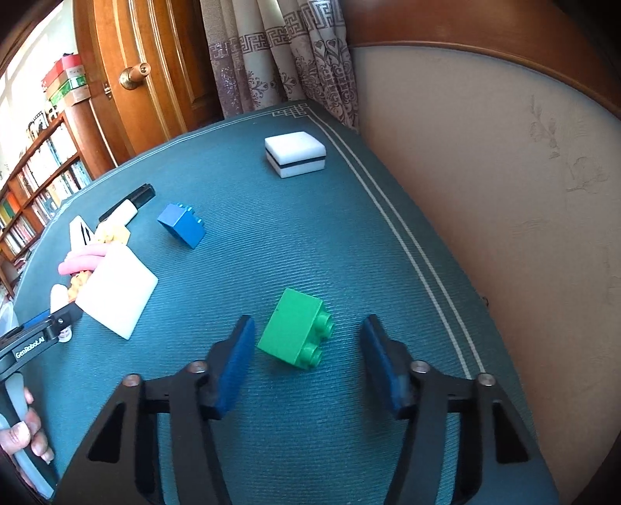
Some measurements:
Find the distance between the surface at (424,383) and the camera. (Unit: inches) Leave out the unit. 2.6
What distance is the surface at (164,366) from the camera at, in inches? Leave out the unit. 4.7
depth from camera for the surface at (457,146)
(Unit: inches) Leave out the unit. 5.5
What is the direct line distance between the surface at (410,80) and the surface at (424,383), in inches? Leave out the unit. 9.3
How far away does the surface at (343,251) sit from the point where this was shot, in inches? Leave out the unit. 6.3
